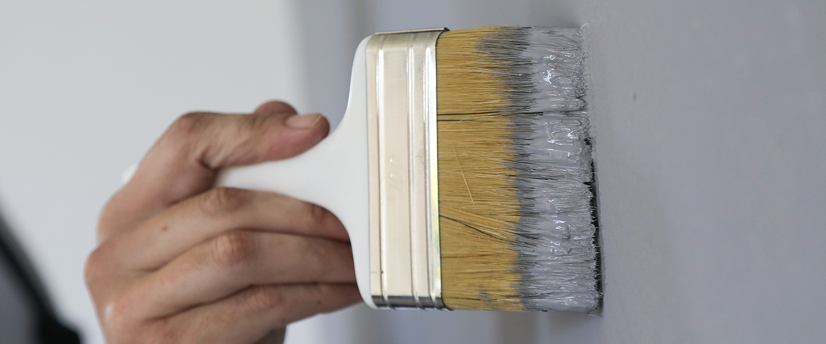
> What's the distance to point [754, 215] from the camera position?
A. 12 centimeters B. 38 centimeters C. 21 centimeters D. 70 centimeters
C
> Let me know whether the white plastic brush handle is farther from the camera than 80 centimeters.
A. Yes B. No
B
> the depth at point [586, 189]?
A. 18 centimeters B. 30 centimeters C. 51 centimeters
B
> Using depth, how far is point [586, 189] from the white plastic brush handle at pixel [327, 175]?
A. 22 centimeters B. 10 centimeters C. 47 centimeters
B
